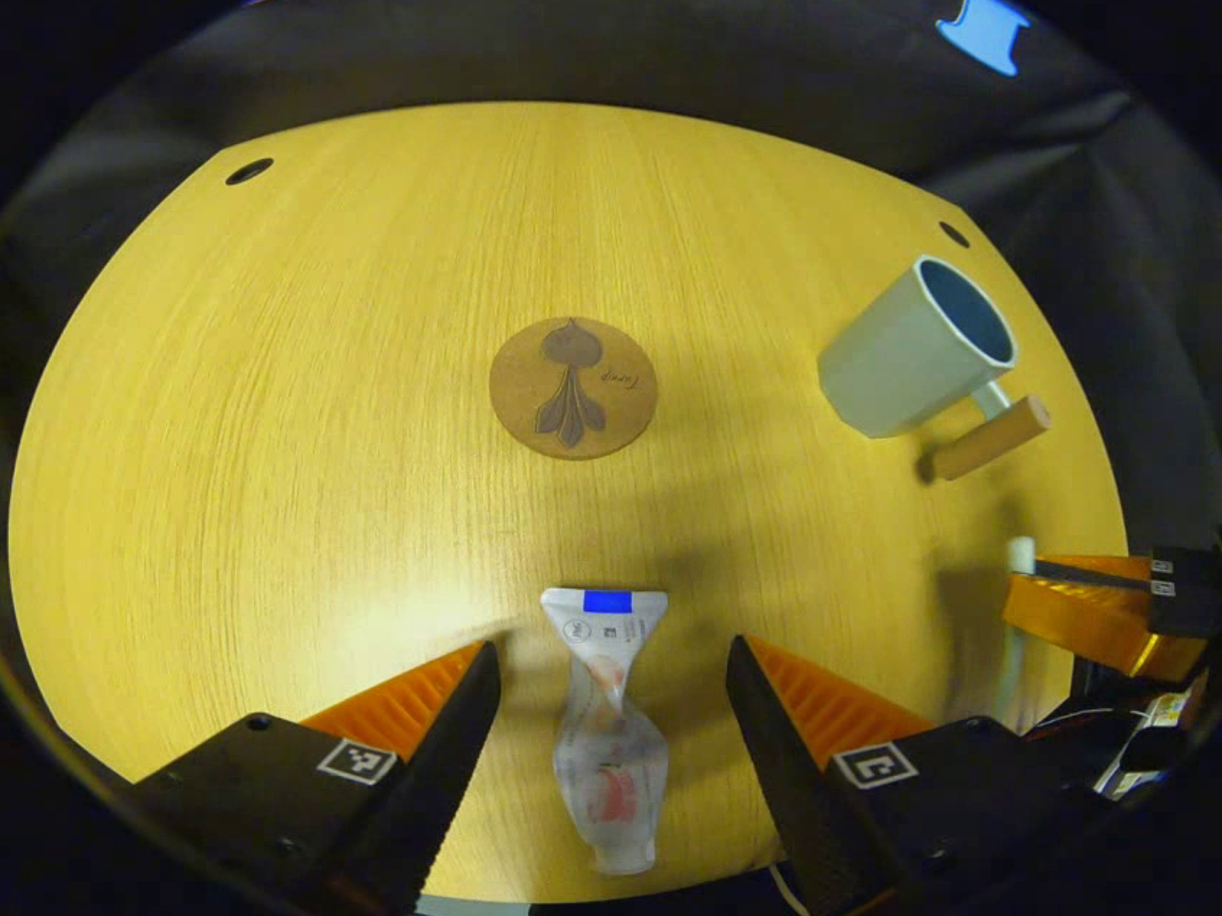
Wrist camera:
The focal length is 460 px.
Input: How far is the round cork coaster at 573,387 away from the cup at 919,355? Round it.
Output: It comes to 17 centimeters.
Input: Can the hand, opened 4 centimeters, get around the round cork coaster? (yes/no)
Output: No.
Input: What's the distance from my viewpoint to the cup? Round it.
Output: Roughly 18 centimeters from the viewpoint.
